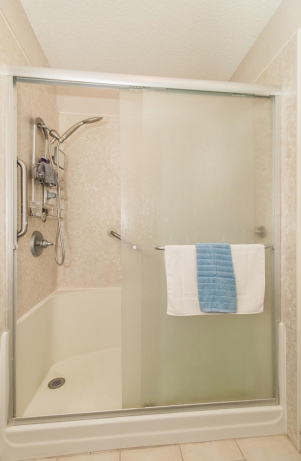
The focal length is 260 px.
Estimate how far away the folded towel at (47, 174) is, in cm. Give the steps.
Edges: (46, 163), (47, 187)
True span: about 14.3 cm
Span in the image = sqrt((47 - 46)^2 + (187 - 163)^2) = 24 px
Depth = focal length * true span / span in the image = 260 * 14.3 / 24 = 154.9 cm
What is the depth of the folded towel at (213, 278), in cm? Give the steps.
Edges: (214, 243), (218, 313)
True span: about 33.3 cm
Span in the image = sqrt((218 - 214)^2 + (313 - 243)^2) = 70 px
Depth = focal length * true span / span in the image = 260 * 33.3 / 70 = 123.7 cm
